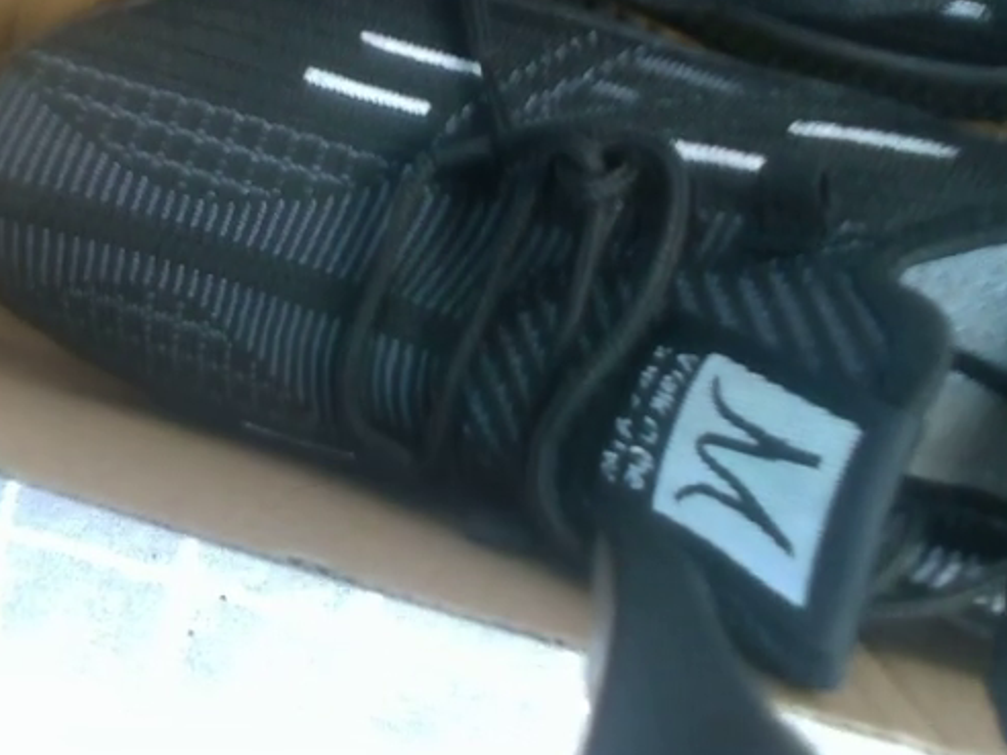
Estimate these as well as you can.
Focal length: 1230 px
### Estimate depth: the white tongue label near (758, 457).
6.7 inches

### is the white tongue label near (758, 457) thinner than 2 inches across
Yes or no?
yes

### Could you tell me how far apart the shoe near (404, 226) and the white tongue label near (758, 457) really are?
3.1 inches

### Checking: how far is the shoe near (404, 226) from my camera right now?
8.6 inches

